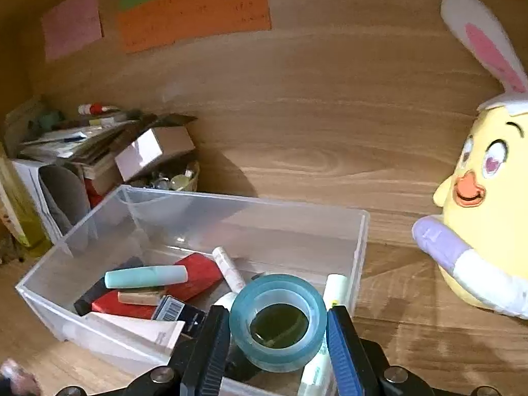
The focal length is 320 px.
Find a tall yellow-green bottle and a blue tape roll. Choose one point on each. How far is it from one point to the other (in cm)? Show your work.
Tall yellow-green bottle: pixel (10, 200), depth ≈ 30.4 cm
Blue tape roll: pixel (270, 289), depth ≈ 12.9 cm
Difference in the image plane ≈ 35.4 cm
Depth difference = 30.4 - 12.9 = 17.5 cm
Straight-line distance = √(difference in the image plane² + depth difference²) = √(35.4² + 17.5²) = 39.5 cm
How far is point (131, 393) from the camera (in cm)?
6.7
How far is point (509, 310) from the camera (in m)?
0.15
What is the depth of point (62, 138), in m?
0.31
